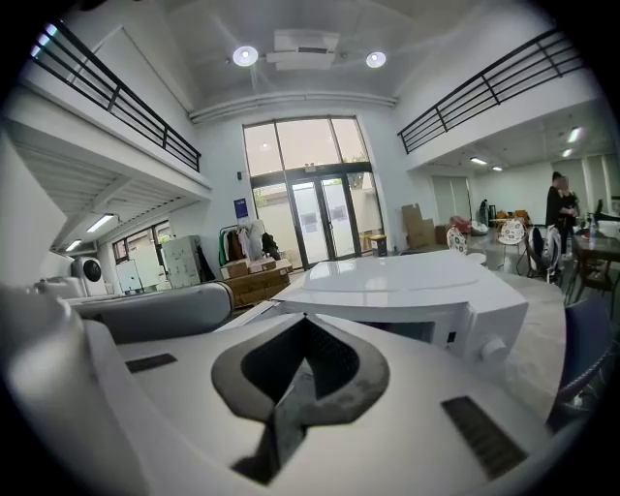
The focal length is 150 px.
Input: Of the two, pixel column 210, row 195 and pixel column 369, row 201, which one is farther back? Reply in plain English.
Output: Of pixel column 210, row 195 and pixel column 369, row 201, the one sitting further away is pixel column 369, row 201.
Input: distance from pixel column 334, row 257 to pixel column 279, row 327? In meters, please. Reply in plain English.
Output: Pixel column 334, row 257 and pixel column 279, row 327 are 3.79 meters apart.
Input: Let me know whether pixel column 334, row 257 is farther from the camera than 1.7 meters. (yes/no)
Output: Yes.
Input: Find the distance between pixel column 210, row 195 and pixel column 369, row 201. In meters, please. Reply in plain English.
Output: distance from pixel column 210, row 195 to pixel column 369, row 201 is roughly 4.20 meters
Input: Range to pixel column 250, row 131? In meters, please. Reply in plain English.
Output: The z-distance from the camera to pixel column 250, row 131 is 3.26 meters.
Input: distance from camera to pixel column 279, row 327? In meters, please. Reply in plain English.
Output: From the viewpoint of this photo, pixel column 279, row 327 is 0.08 meters away.
